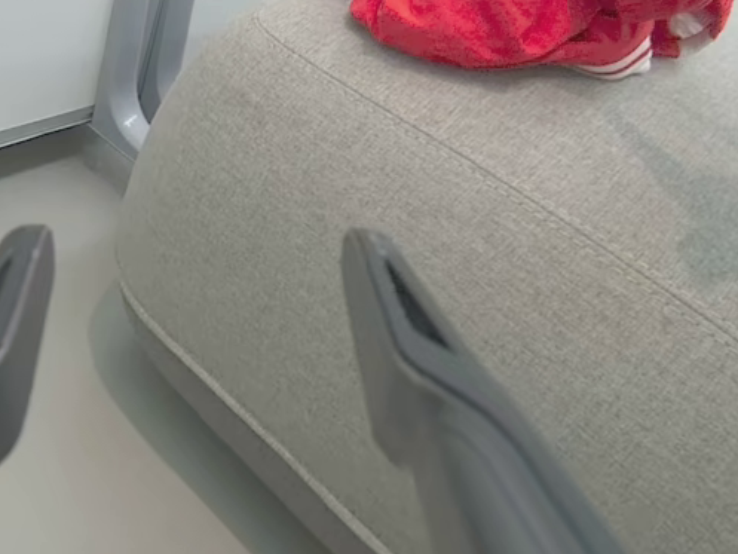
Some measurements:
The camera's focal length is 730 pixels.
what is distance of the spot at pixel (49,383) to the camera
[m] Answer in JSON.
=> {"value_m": 0.542}
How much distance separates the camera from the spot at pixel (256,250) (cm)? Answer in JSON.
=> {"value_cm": 41.3}
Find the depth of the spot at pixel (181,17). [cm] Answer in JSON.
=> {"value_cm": 72.4}
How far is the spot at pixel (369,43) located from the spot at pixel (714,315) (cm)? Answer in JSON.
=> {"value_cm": 21.0}
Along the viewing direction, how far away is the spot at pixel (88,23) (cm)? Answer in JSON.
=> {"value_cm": 63.3}
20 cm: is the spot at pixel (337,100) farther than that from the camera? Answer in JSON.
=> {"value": true}
